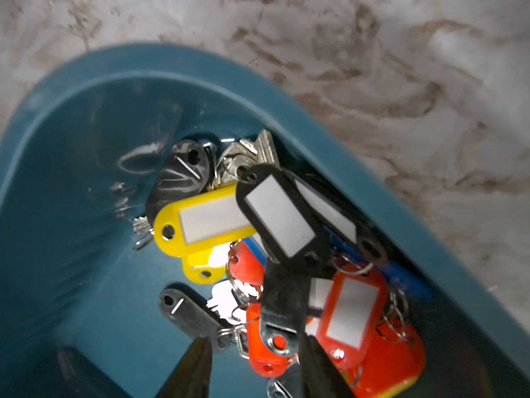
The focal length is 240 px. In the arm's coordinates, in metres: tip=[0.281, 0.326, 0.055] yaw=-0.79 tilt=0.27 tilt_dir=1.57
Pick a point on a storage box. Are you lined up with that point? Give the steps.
Storage box: at (68, 92)
Where the gripper would land: (265, 315)
Gap right in the picture ~ -0.034 m
Gap up in the picture ~ 0.083 m
Picture right, in the arm's axes = (cos(yaw), sin(yaw)) = (cos(-0.79), sin(-0.79)) = (0.704, -0.710)
Picture up, in the arm's axes = (-sin(yaw), cos(yaw)) = (0.710, 0.704)
Move = gap right * picture right + gap up * picture up = -0.034 * (0.704, -0.710) + 0.083 * (0.710, 0.704) = (0.035, 0.083) m
New position = tip + move = (0.281, 0.326) + (0.035, 0.083) = (0.316, 0.409) m
Distance to move = sqrt(0.035**2 + 0.083**2) = 0.090 m
Lined up (within 0.02 m)? 0.090 >= 0.02, so no
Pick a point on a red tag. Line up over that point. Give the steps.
Red tag: at (263, 351)
Where the gripper would land: (265, 315)
Gap right in the picture ~ -0.003 m
Gap up in the picture ~ -0.027 m
Picture right, in the arm's axes = (cos(yaw), sin(yaw)) = (cos(-0.79), sin(-0.79)) = (0.704, -0.710)
Picture up, in the arm's axes = (-sin(yaw), cos(yaw)) = (0.710, 0.704)
Move = gap right * picture right + gap up * picture up = -0.003 * (0.704, -0.710) + (-0.027) * (0.710, 0.704) = (-0.021, -0.017) m
New position = tip + move = (0.281, 0.326) + (-0.021, -0.017) = (0.260, 0.309) m
Distance to move = sqrt((-0.021)**2 + (-0.017)**2) = 0.027 m
Already lined up (within 0.02 m)? 0.027 >= 0.02, so no
